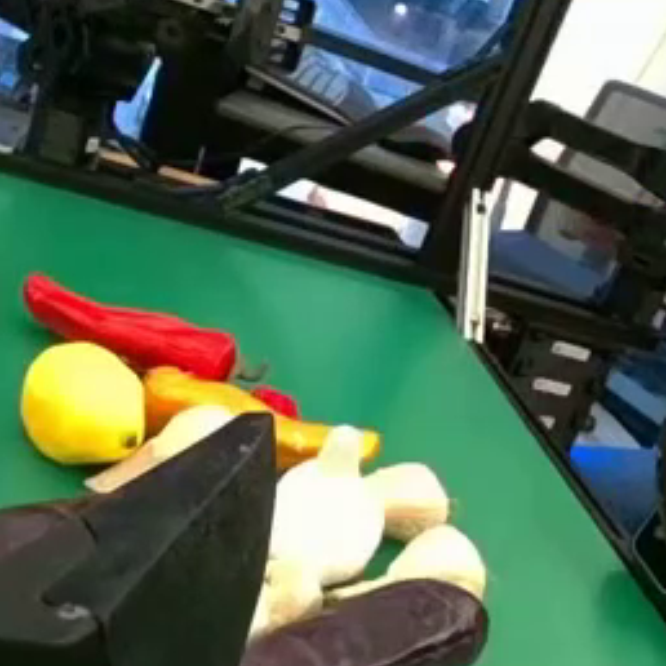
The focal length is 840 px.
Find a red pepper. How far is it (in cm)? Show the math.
Location: (153, 339)
Edges: (27, 301), (234, 366)
Size in pixels = sqrt((234 - 27)^2 + (366 - 301)^2) = 217 px
True size: about 11.8 cm
Depth = focal length * true size / size in pixels = 840 * 11.8 / 217 = 45.7 cm
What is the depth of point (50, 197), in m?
0.68
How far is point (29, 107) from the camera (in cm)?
77.6
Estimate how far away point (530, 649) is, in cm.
38.2
